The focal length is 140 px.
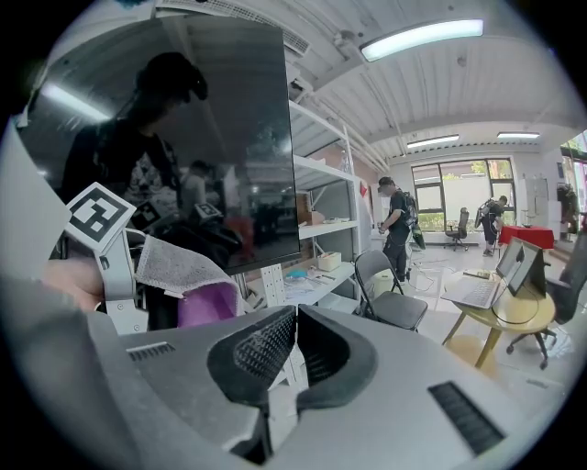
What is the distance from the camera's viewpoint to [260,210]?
0.750ft

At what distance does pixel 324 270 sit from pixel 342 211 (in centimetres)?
67.0

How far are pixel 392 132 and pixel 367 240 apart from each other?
2744 mm

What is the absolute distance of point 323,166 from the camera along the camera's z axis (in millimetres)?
914

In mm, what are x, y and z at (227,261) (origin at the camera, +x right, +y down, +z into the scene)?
(-108, 39, 202)

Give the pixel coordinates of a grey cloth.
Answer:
[178,265]

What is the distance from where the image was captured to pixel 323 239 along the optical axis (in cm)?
170.8

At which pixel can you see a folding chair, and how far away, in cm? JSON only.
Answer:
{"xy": [393, 298], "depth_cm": 96.8}

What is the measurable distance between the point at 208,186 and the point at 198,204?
29 mm

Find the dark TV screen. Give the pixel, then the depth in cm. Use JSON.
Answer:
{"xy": [211, 120], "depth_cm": 16.0}

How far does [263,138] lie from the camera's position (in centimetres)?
21.5

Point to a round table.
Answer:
(528,319)

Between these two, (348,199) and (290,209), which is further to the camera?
(348,199)

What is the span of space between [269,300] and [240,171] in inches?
23.71

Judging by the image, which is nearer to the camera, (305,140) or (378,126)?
(305,140)

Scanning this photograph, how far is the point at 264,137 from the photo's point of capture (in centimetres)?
21.6

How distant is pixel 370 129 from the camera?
2.419 metres

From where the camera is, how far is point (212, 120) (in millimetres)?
161

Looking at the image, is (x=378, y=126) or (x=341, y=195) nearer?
(x=341, y=195)

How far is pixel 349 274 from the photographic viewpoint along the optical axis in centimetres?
118.2

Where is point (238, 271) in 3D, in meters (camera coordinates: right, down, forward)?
(-0.096, 0.057, 0.211)
